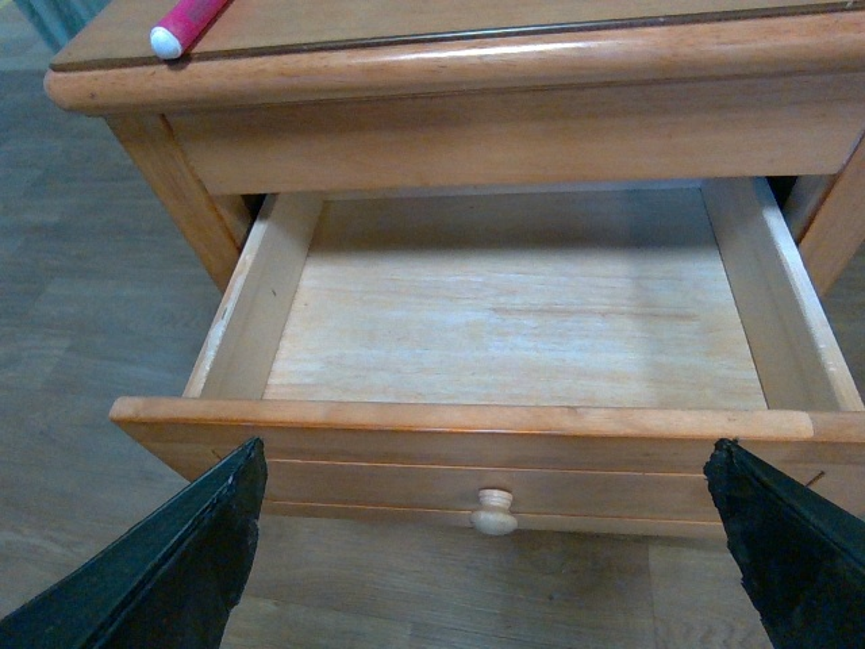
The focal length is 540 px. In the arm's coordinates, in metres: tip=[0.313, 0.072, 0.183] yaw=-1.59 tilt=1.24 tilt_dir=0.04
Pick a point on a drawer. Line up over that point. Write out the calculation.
Drawer: pixel (557, 345)
Going straight down, the gripper lands: below the image
Error right in the image ≈ 0.048 m
Error up in the image ≈ 0.192 m
Image right, in the arm's axes = (cos(yaw), sin(yaw)) = (cos(-1.59), sin(-1.59)) = (-0.019, -1.000)
Image up, in the arm's axes = (-sin(yaw), cos(yaw)) = (1.000, -0.019)
Move = error right × image right + error up × image up = 0.048 × (-0.019, -1.000) + 0.192 × (1.000, -0.019) = (0.191, -0.052) m
New position = tip + move = (0.313, 0.072) + (0.191, -0.052) = (0.504, 0.020) m
Length of the move = √(0.191² + (-0.052)²) = 0.198 m
Lined up already (within 0.02 m)? 0.198 ≥ 0.02, so no
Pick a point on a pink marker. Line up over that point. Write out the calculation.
Pink marker: pixel (176, 33)
Going straight down, the gripper lands: below the image
Error right in the image ≈ -0.139 m
Error up in the image ≈ 0.236 m
Image right, in the arm's axes = (cos(yaw), sin(yaw)) = (cos(-1.59), sin(-1.59)) = (-0.019, -1.000)
Image up, in the arm's axes = (-sin(yaw), cos(yaw)) = (1.000, -0.019)
Move = error right × image right + error up × image up = -0.139 × (-0.019, -1.000) + 0.236 × (1.000, -0.019) = (0.239, 0.135) m
New position = tip + move = (0.313, 0.072) + (0.239, 0.135) = (0.552, 0.207) m
Length of the move = √(0.239² + 0.135²) = 0.274 m
Lined up already (within 0.02 m)? 0.274 ≥ 0.02, so no
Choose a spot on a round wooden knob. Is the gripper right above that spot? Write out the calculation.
Round wooden knob: pixel (493, 519)
Going straight down, the gripper lands: below the image
Error right in the image ≈ -0.003 m
Error up in the image ≈ 0.056 m
Image right, in the arm's axes = (cos(yaw), sin(yaw)) = (cos(-1.59), sin(-1.59)) = (-0.019, -1.000)
Image up, in the arm's axes = (-sin(yaw), cos(yaw)) = (1.000, -0.019)
Move = error right × image right + error up × image up = -0.003 × (-0.019, -1.000) + 0.056 × (1.000, -0.019) = (0.056, 0.002) m
New position = tip + move = (0.313, 0.072) + (0.056, 0.002) = (0.369, 0.074) m
Length of the move = √(0.056² + 0.002²) = 0.056 m
Lined up (within 0.02 m)? 0.056 ≥ 0.02, so no
